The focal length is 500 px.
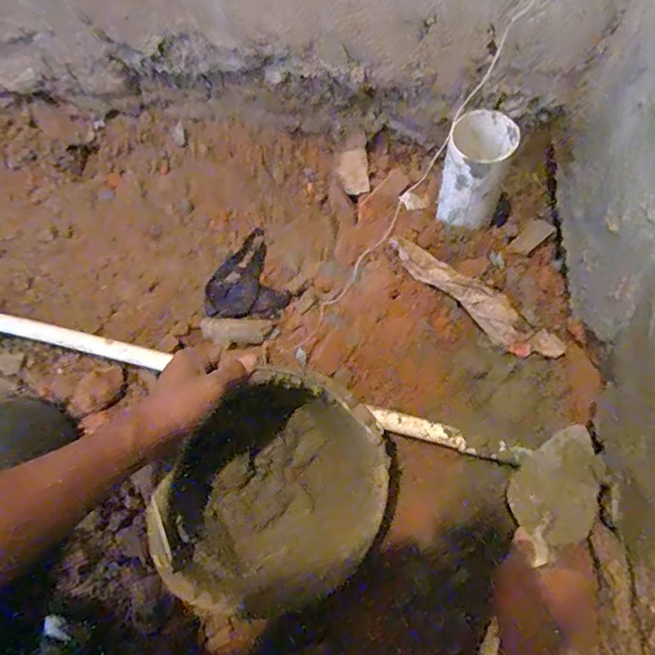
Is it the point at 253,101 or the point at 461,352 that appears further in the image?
the point at 253,101

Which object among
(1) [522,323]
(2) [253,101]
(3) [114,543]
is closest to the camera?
(3) [114,543]

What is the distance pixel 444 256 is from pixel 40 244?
68.3 cm

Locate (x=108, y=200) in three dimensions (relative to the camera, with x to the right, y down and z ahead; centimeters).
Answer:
(-38.5, -22.5, 87.2)

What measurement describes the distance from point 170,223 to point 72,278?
0.187m

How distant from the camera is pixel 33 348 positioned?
75.6 cm

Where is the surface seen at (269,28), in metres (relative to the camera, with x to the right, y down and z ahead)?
(-0.086, -0.446, 0.736)

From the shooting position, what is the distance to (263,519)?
608 mm

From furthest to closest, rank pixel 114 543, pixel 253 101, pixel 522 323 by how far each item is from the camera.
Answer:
pixel 253 101 > pixel 522 323 > pixel 114 543

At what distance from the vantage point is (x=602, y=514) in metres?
0.589

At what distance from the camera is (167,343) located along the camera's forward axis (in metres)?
0.773

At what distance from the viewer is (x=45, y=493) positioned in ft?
2.307

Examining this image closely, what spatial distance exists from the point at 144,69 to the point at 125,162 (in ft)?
0.515

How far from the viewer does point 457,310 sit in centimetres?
75.4

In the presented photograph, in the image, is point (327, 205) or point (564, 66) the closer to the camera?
point (564, 66)

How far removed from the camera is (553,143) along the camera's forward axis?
835 mm

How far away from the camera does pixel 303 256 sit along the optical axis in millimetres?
852

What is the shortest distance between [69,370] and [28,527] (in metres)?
0.223

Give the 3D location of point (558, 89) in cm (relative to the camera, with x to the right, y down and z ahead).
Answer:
(35.1, -36.2, 75.7)

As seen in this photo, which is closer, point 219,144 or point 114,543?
point 114,543

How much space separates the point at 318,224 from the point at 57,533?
61.9 cm

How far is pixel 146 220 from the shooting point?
0.872 m

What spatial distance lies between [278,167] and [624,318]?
2.035 ft
